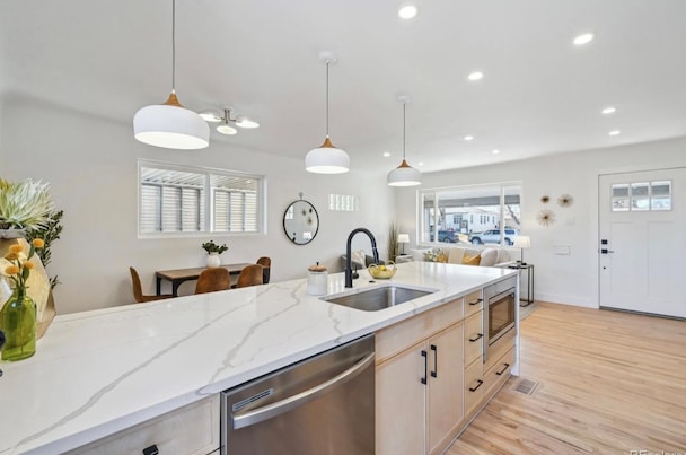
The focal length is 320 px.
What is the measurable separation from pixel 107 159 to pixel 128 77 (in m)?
1.46

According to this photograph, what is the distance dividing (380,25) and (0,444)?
7.43ft

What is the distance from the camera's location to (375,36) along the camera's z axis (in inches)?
79.6

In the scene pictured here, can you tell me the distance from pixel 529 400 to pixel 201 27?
3463mm

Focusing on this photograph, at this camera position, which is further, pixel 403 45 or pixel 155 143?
pixel 403 45

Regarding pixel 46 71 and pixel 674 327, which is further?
pixel 674 327

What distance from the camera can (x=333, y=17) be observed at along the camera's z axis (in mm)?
1852

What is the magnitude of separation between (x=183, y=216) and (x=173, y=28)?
296cm

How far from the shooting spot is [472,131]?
13.2ft

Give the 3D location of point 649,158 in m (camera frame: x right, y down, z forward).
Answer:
(4.43, -1.00, 4.60)

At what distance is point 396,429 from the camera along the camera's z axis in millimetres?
1479

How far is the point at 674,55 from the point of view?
2249mm

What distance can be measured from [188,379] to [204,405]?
0.26ft

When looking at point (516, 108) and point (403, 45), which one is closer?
point (403, 45)

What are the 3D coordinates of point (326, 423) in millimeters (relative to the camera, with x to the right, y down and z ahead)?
(-58, 702, 1138)

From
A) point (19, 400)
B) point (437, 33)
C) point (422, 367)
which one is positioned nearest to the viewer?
point (19, 400)

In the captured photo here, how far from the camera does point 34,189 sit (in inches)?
38.3

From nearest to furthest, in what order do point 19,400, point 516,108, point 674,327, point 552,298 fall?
point 19,400, point 516,108, point 674,327, point 552,298

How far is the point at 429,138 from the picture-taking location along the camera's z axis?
4306 millimetres

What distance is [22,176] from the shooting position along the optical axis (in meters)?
3.08

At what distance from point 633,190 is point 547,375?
3.66 meters

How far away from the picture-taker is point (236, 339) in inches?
44.4

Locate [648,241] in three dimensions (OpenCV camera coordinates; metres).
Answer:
(4.42, 0.20, 4.61)
